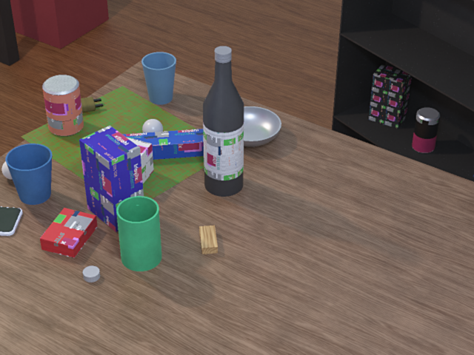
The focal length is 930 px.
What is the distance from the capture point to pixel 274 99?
3.475 metres

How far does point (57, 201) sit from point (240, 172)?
1.161 feet

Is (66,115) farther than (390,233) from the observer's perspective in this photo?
Yes

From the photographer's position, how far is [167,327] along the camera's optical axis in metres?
1.522

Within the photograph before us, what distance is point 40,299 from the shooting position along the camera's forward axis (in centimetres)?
157.2

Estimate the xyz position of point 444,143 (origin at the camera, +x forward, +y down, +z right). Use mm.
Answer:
(2753, -100, 615)

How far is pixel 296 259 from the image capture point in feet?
5.420

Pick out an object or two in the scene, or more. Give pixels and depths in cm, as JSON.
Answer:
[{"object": "bottle", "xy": [223, 130], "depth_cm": 169.5}, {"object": "mug", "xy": [139, 234], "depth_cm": 157.4}]

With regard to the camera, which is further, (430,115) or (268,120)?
(430,115)

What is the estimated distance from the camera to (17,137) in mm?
3274

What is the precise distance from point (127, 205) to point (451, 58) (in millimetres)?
1299

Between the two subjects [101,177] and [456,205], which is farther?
[456,205]

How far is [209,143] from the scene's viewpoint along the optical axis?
172.4cm

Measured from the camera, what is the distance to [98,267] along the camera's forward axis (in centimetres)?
163.4

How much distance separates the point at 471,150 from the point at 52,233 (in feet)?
4.868

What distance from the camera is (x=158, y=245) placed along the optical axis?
161.6 cm

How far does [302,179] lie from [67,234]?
1.563ft

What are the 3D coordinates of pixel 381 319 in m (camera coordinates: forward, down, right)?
(1.537, 0.236, 0.238)
